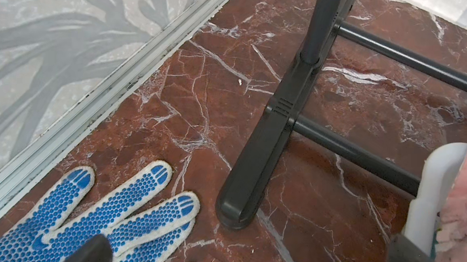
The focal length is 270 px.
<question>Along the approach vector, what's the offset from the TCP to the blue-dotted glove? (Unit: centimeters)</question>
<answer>10.0</answer>
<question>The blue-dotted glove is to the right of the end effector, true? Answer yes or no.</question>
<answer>No.</answer>
